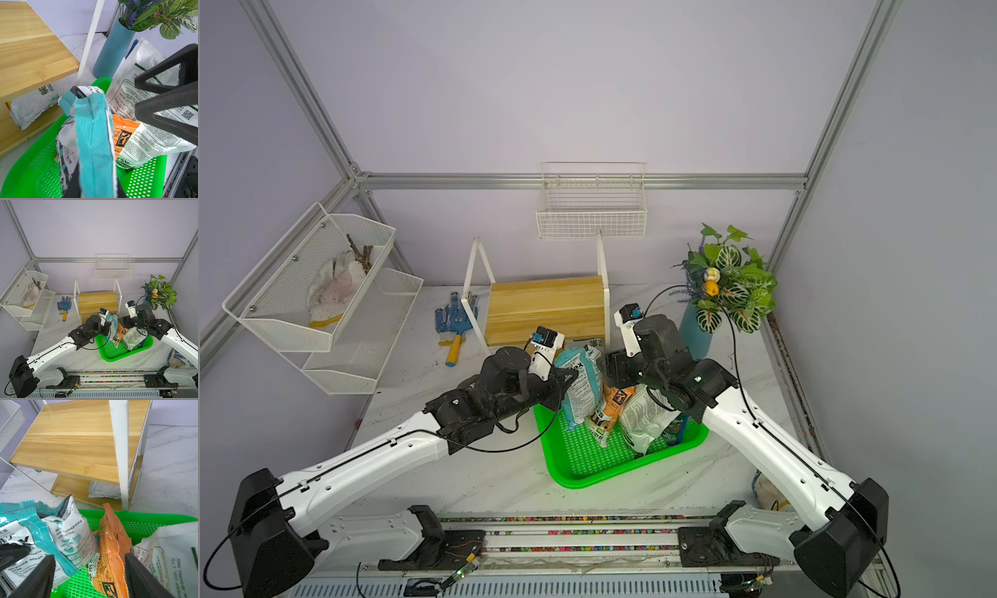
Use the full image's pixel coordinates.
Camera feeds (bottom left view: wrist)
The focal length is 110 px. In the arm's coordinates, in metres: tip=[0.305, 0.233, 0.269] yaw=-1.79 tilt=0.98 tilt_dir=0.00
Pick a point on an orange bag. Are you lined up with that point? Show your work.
Orange bag: at (111, 554)
Where the gripper would land, going straight down: (107, 559)
Offset right in the picture ≈ 0.007 m
Offset up in the picture ≈ 0.008 m
Picture right, in the arm's axes = (cos(yaw), sin(yaw)) = (cos(-1.79), sin(-1.79)) = (-0.217, -0.976)
Picture up, in the arm's axes = (-sin(yaw), cos(yaw)) = (0.976, -0.217)
Move = offset right * picture right + offset up * picture up = 0.007 * (-0.217, -0.976) + 0.008 * (0.976, -0.217) = (0.006, -0.009) m
New position = tip + move = (0.305, 0.233) + (0.006, -0.009) = (0.311, 0.224) m
Length of the move = sqrt(0.006^2 + (-0.009)^2) = 0.011 m
Lined up (within 0.02 m)? 0.011 < 0.02, so yes
